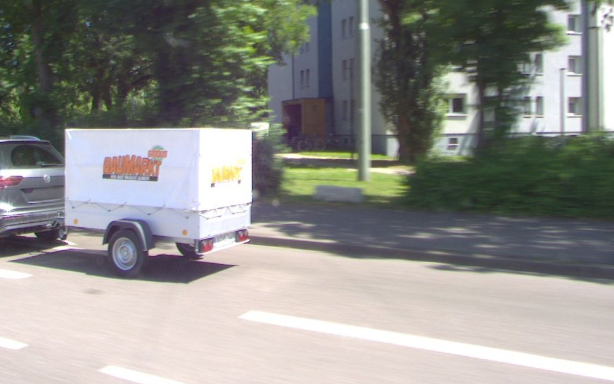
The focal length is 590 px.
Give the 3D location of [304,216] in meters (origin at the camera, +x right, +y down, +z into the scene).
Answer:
(-0.07, 0.43, 11.12)

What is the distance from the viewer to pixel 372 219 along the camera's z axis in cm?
1080

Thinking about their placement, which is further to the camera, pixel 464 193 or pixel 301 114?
pixel 301 114

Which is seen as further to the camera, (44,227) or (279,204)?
(279,204)

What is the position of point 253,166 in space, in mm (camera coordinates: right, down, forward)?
(-641, -295, 6989)

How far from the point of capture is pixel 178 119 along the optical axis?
1531cm

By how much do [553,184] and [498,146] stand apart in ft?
4.44

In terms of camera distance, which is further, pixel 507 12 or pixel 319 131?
pixel 319 131

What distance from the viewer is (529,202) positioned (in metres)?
10.9

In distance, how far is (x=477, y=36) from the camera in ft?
36.7

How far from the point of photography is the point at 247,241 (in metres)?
7.05

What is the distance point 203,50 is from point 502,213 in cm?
794

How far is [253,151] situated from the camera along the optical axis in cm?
699

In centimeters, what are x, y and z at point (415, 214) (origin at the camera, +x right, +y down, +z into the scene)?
(196, 37, 1130)

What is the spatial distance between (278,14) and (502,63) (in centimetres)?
1361

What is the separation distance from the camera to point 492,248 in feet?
27.6

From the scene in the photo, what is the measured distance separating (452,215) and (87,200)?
258 inches

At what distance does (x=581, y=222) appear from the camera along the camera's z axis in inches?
409

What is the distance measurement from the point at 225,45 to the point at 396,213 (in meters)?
6.54

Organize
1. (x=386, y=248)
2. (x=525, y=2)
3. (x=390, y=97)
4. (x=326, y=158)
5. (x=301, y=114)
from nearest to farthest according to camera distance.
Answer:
(x=386, y=248) < (x=525, y=2) < (x=390, y=97) < (x=326, y=158) < (x=301, y=114)

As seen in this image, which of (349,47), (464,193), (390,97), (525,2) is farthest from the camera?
(349,47)

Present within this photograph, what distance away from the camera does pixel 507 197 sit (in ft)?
36.4

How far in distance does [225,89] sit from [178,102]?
1.40 metres
